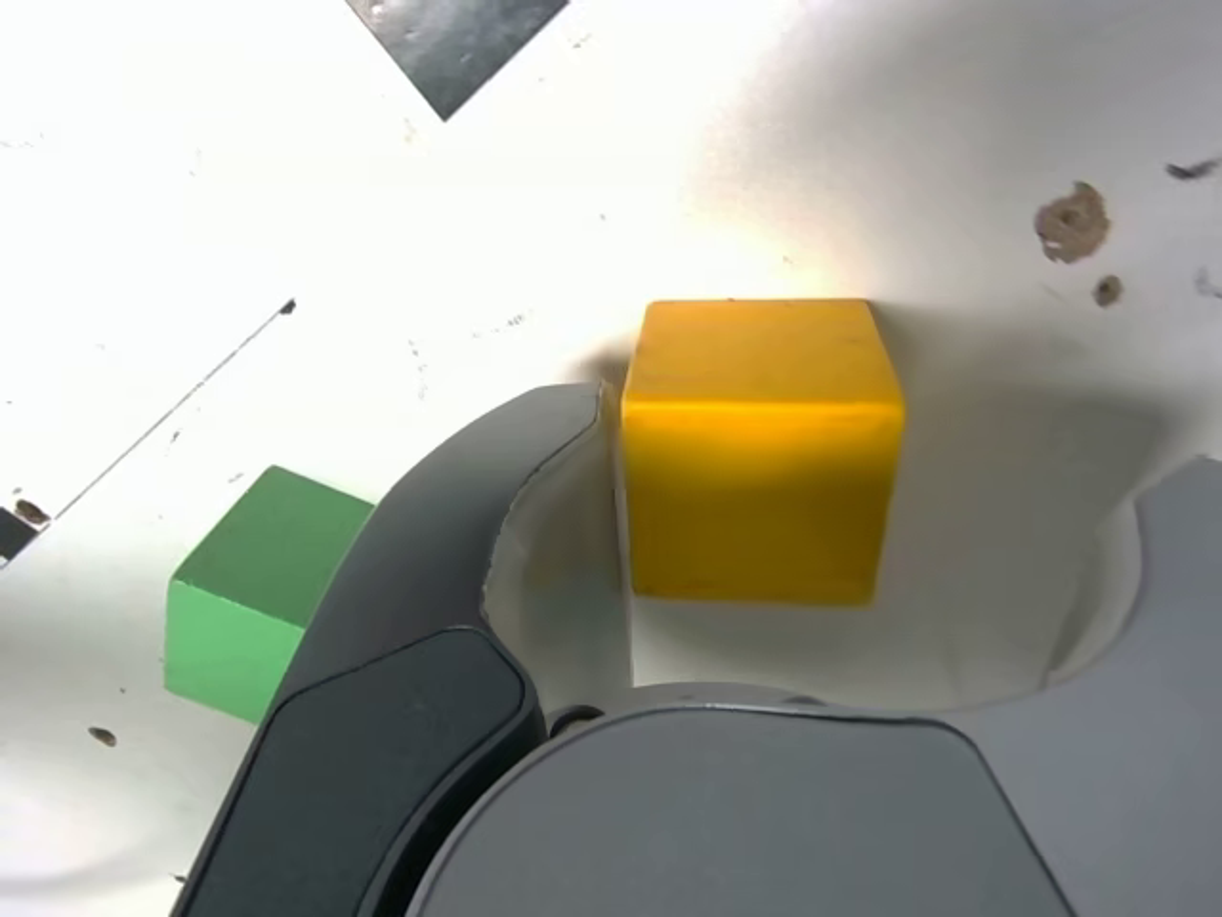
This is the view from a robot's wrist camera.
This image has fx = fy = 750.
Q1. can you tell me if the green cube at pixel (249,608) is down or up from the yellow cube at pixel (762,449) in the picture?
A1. Down.

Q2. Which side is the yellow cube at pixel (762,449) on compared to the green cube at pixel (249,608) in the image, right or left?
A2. Right.

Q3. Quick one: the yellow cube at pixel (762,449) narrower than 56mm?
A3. Yes.

